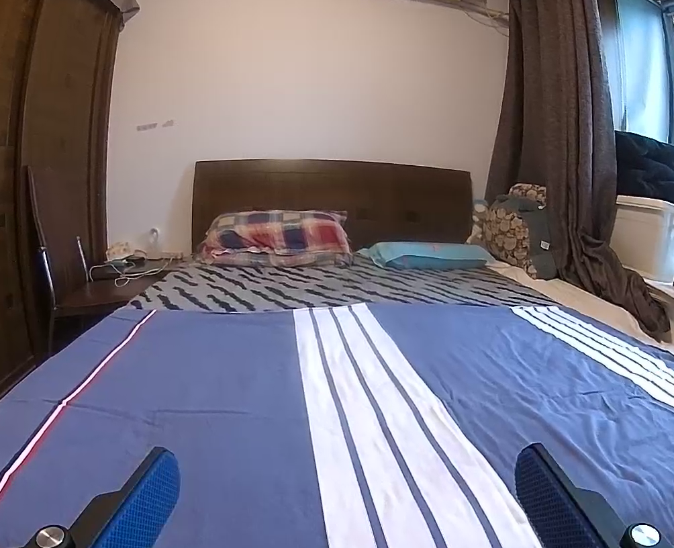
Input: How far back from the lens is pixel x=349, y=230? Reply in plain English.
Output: That's 2.13 metres.
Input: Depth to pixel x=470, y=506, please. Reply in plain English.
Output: Looks like 0.35 metres.
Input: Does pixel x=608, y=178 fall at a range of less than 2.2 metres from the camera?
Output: Yes.
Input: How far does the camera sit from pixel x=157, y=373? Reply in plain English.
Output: It's roughly 0.67 metres from the lens.
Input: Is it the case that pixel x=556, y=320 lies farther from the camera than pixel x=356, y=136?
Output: No.
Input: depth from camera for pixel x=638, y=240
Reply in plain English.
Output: Depth: 1.32 metres.
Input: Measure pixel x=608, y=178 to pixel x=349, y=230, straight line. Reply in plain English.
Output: About 1.28 metres, straight-line.
